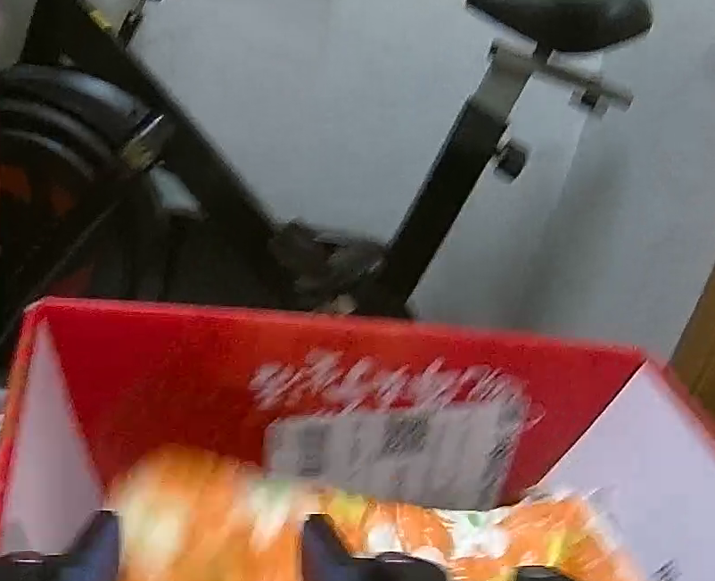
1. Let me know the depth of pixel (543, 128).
Depth: 115.3cm.
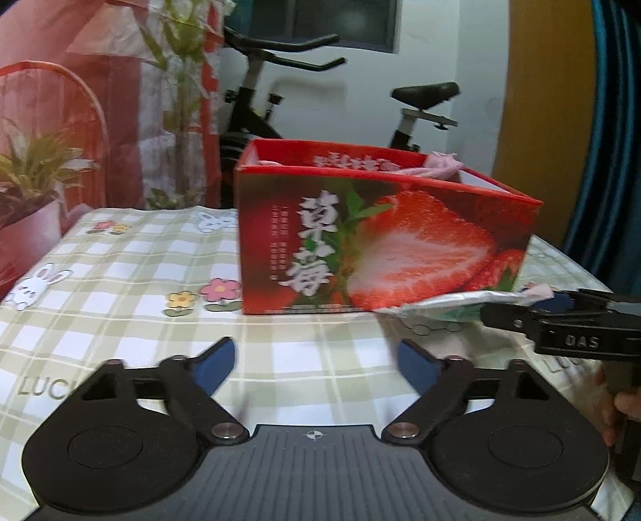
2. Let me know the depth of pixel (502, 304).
Depth: 18.9cm.
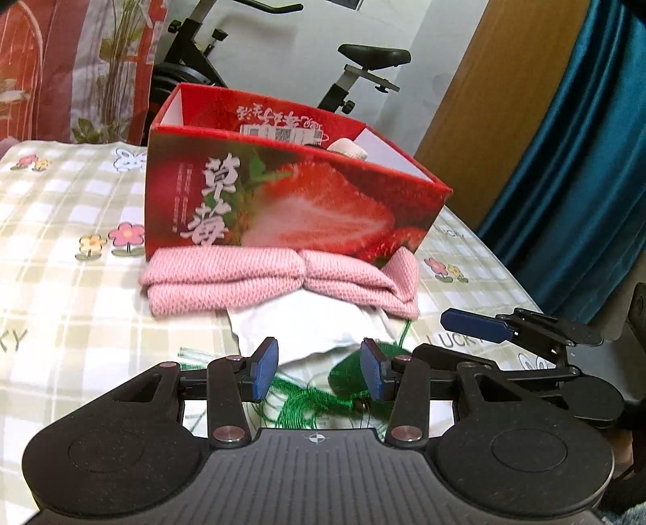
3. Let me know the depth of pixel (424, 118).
Depth: 86.4cm.
